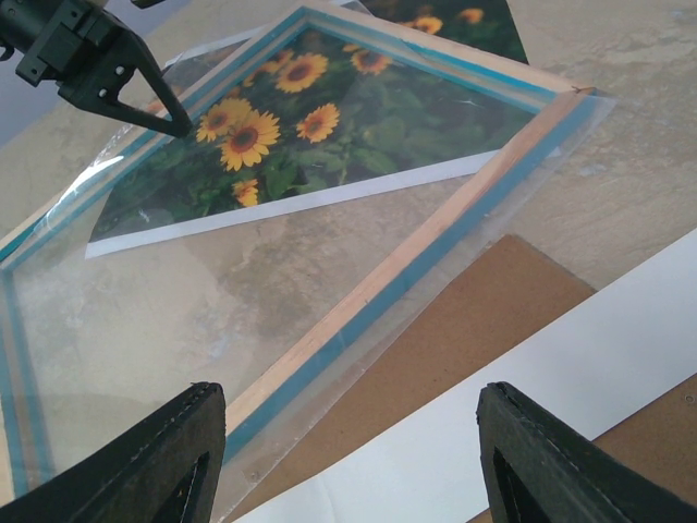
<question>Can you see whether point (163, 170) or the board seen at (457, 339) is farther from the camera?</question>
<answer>Point (163, 170).</answer>
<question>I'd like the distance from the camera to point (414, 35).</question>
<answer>35.3cm.</answer>
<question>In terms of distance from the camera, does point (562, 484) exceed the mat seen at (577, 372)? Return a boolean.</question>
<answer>False</answer>
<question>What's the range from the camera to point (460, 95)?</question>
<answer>32.4cm.</answer>
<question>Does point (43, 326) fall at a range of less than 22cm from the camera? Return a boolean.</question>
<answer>False</answer>
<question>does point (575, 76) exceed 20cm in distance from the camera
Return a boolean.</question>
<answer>True</answer>
